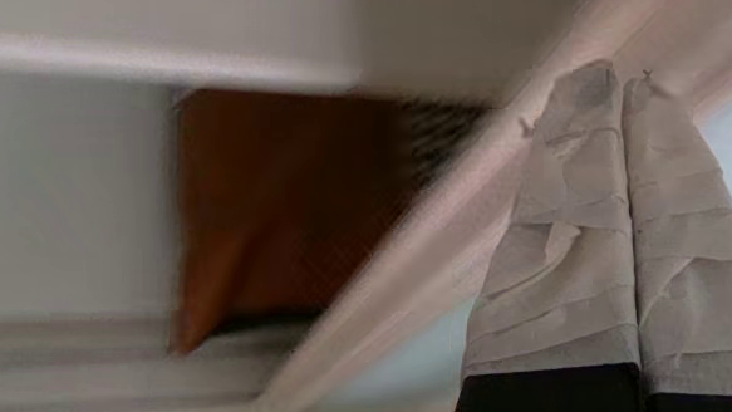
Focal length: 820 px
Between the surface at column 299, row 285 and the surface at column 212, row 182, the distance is 12.5 centimetres.
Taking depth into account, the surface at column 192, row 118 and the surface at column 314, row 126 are 13.8 centimetres apart.
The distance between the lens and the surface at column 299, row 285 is 66.2 centimetres.
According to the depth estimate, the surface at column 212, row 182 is 71.9 centimetres from the camera.
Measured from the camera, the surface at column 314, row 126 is 69.9 centimetres away.
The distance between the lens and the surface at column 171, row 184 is 79.3 centimetres.
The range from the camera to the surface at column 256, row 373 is 75.2 centimetres.
